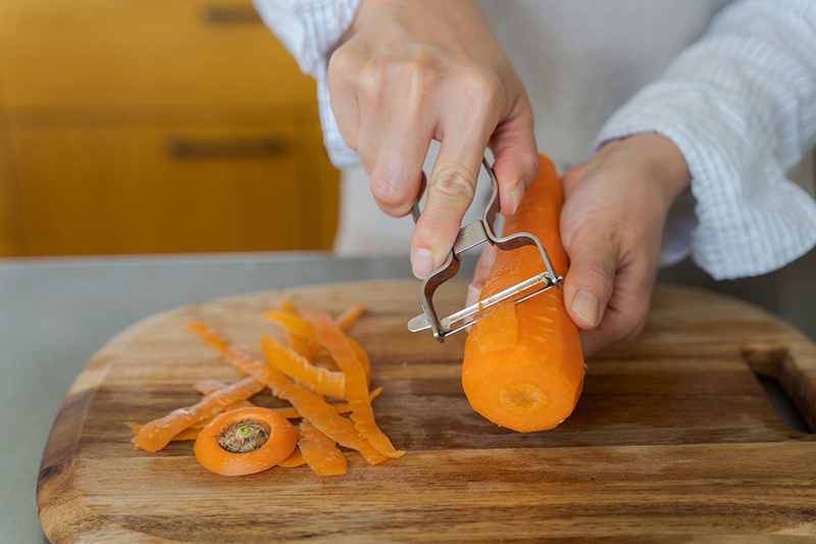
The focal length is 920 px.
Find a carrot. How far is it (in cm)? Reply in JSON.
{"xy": [525, 331], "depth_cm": 39.5}
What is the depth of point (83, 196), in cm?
104.2
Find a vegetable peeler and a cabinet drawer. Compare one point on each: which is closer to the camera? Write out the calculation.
Vegetable peeler: at (453, 264), depth ≈ 39.4 cm
Cabinet drawer: at (173, 188), depth ≈ 104.3 cm
Depths: 39.4 < 104.3
Closer to the camera: vegetable peeler
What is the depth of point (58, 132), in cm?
101.9
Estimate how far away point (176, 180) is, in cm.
104.1
